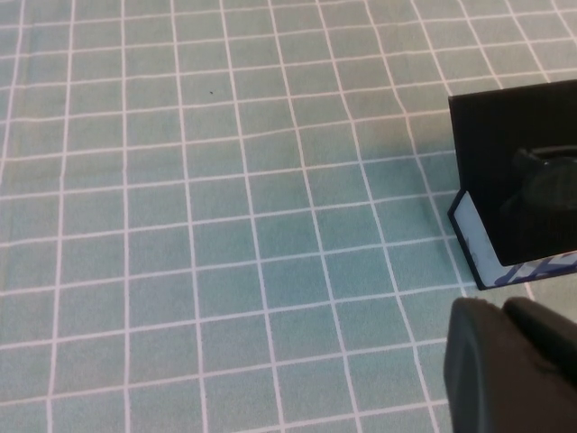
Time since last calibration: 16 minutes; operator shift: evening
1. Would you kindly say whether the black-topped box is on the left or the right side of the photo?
The box is on the right side of the photo.
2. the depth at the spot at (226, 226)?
roughly 41.9 centimeters
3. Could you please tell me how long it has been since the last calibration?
16 minutes.
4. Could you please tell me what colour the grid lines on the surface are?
The grid lines are white.
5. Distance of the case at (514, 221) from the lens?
roughly 37.3 centimeters
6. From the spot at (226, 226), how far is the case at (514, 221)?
roughly 20.6 centimeters
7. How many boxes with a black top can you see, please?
Just one.
